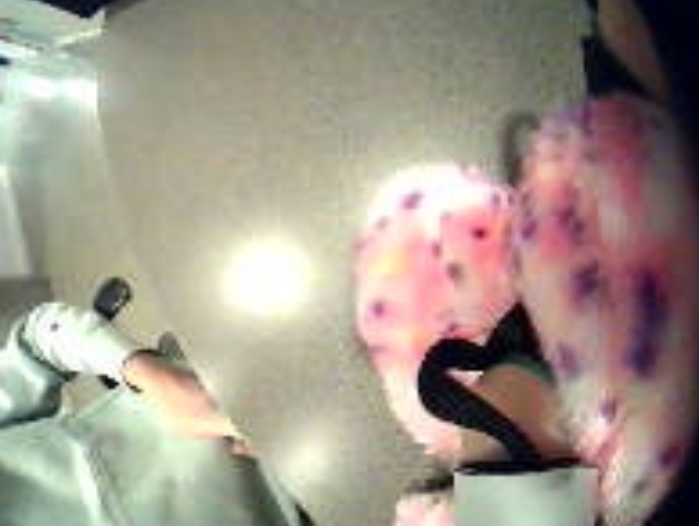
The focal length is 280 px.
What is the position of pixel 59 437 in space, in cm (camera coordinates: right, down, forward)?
(-31.4, 21.0, 16.2)

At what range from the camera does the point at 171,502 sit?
0.182 metres

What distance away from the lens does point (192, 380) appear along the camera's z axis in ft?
0.735

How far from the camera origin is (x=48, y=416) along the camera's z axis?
0.197 meters

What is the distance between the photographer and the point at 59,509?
10.4cm

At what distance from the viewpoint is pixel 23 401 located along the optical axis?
161mm

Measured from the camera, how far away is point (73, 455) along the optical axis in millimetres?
157

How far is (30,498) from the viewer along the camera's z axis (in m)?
0.088

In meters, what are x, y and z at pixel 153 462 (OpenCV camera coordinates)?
(-0.198, 0.227, 0.207)

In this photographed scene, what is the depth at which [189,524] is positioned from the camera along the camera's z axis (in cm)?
17.5

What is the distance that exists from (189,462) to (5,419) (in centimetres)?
27.1

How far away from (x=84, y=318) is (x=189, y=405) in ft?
0.595

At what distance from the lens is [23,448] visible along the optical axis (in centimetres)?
12.0

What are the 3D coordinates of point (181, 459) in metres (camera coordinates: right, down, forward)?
(-0.171, 0.227, 0.229)
